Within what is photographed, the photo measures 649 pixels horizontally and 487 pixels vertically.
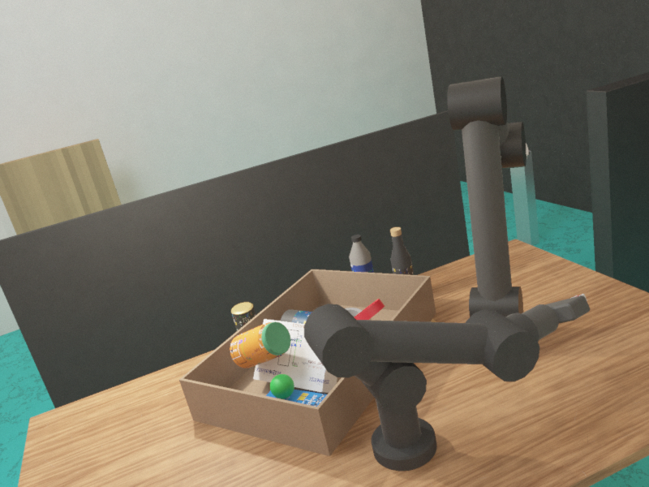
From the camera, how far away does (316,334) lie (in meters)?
1.067

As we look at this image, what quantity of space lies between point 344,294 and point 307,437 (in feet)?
2.104

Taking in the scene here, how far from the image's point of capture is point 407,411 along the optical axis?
3.693 ft

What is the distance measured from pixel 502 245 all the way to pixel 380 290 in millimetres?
473

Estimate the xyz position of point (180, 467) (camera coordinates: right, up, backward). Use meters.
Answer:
(-0.318, -0.493, -1.314)

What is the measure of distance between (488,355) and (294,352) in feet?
1.773

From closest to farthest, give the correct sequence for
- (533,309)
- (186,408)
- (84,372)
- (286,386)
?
(533,309) < (286,386) < (186,408) < (84,372)

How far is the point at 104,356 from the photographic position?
78.87 inches

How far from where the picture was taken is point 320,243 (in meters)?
2.173

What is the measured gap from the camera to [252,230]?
6.790ft

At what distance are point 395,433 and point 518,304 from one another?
0.448 meters

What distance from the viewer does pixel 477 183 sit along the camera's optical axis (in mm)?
1347

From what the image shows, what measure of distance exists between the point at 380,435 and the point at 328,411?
116mm

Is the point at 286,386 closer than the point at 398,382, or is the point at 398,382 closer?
the point at 398,382

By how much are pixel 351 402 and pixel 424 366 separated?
0.254 metres

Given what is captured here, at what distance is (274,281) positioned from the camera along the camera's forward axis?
7.053ft

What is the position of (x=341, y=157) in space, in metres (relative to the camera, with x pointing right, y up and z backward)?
(0.059, 0.304, -2.113)

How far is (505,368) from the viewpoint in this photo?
106.7 cm

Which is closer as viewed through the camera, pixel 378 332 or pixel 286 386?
pixel 378 332

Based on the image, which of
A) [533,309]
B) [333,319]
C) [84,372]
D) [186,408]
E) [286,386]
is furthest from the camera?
[84,372]

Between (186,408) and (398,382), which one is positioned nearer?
(398,382)

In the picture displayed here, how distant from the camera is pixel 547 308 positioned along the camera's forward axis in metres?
1.173

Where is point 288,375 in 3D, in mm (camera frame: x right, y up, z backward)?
(-88, -321, -1451)
